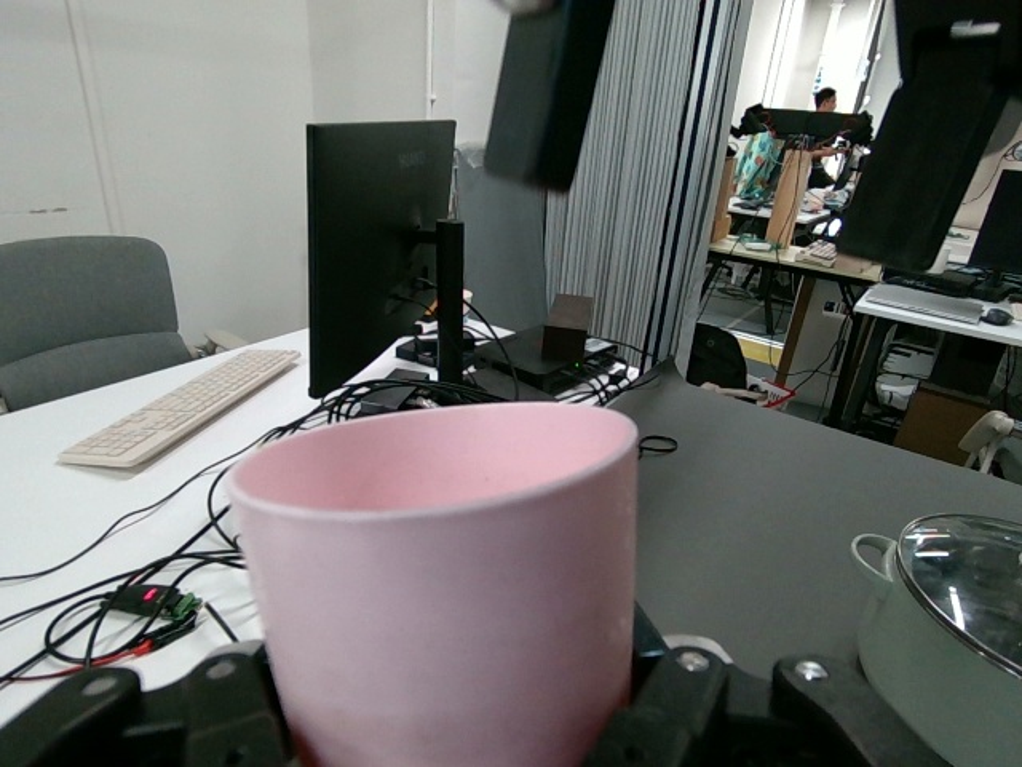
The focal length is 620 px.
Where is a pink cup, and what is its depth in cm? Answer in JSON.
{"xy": [441, 555], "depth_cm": 8.0}
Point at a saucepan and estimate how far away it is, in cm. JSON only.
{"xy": [942, 622], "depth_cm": 49.7}
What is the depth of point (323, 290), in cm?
72.0
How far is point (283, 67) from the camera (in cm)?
232.9
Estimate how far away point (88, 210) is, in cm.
195.3
